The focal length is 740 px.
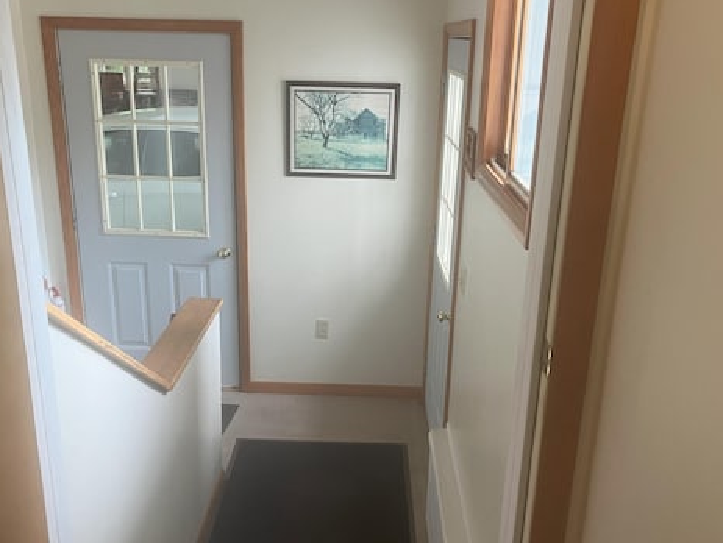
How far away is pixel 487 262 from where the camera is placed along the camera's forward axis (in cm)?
213

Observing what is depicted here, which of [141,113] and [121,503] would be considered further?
[141,113]

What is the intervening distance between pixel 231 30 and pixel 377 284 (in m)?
1.46

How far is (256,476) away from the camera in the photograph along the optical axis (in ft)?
11.2

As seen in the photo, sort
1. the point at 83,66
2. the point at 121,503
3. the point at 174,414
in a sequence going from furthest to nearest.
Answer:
the point at 83,66 > the point at 174,414 > the point at 121,503

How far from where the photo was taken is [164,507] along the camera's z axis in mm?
2344

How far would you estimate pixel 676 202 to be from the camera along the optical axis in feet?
3.03

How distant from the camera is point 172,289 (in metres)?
3.96

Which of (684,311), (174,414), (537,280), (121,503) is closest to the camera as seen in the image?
(684,311)

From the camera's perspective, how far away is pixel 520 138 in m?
2.08

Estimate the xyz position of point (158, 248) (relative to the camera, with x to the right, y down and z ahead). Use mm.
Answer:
(-1080, -120, 3899)

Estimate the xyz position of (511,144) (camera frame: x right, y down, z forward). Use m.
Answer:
(0.43, -0.37, 2.15)

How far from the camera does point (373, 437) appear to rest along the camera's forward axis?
3.77 m

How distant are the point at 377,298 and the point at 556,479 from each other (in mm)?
2713

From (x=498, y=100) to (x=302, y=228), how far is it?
5.76ft

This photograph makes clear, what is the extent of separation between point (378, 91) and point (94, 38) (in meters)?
1.40

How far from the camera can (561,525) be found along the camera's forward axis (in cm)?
128

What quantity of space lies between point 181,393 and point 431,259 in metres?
1.70

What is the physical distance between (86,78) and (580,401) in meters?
3.19

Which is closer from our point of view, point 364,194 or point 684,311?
point 684,311

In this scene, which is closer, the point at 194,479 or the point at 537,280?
the point at 537,280

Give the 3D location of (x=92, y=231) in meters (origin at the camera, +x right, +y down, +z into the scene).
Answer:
(-1.42, -0.21, 3.87)

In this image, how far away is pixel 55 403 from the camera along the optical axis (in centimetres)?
132
